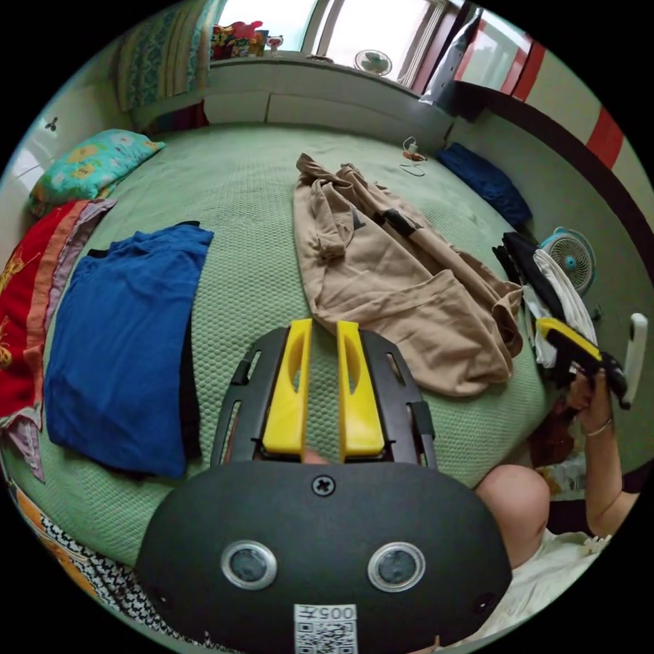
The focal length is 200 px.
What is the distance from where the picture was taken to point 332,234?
38.1cm

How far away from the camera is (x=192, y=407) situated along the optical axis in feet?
0.676

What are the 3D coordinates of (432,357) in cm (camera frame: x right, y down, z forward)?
(17.8, 5.1, 30.8)

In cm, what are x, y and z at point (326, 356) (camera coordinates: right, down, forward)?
(-0.1, 4.1, 27.8)

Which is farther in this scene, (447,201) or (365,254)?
(447,201)

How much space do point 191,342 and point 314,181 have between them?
1.589ft

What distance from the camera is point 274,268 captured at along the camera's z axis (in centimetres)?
32.6

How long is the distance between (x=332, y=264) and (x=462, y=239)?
0.513 metres

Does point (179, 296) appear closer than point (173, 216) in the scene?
Yes

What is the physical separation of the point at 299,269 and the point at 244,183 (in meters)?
0.370

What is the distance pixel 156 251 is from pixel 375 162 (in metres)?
1.031

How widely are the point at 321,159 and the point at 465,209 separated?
2.333ft

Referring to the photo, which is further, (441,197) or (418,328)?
(441,197)

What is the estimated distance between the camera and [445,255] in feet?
1.262

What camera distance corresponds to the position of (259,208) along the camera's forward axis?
398 millimetres

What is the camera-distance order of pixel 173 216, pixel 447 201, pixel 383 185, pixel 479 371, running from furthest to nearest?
pixel 447 201 → pixel 383 185 → pixel 173 216 → pixel 479 371

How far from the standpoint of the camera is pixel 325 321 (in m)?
0.287

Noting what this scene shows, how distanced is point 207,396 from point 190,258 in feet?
0.741

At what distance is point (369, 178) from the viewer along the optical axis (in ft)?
2.128

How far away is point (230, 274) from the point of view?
11.85 inches

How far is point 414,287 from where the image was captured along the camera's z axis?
1.137 feet

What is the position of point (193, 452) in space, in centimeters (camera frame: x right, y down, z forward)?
(-16.9, 15.6, 18.8)

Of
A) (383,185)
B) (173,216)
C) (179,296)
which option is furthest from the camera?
(383,185)
